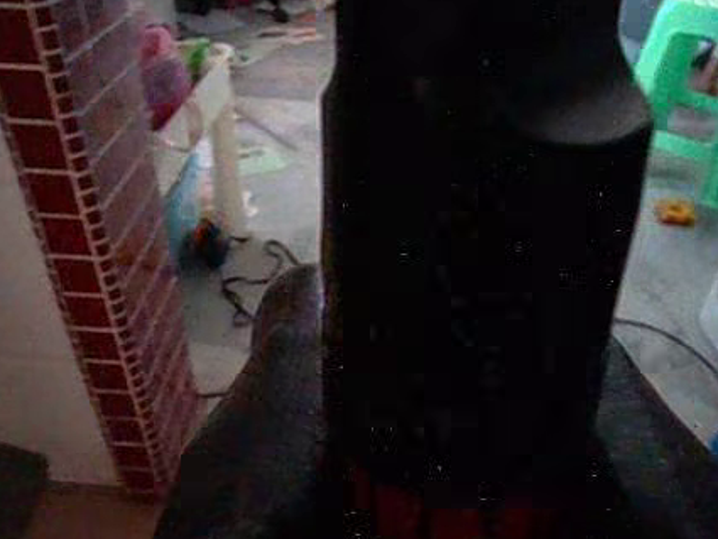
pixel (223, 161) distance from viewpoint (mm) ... 1256
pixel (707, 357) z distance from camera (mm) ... 1114
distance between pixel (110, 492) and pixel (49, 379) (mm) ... 194
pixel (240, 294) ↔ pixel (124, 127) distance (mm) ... 562
